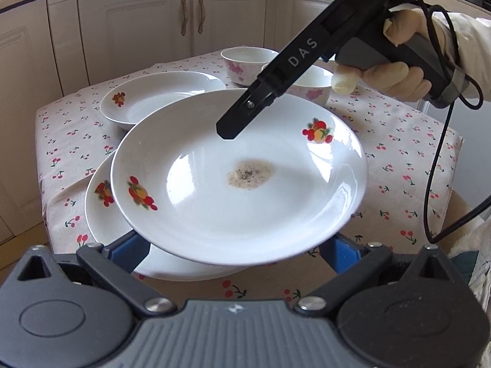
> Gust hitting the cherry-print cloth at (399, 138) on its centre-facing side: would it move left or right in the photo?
right
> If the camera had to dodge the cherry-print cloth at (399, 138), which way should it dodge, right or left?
left
